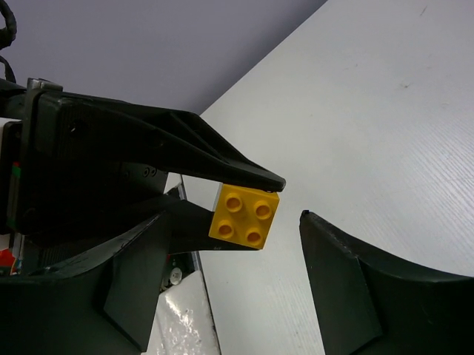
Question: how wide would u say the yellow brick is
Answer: About 3.1cm.

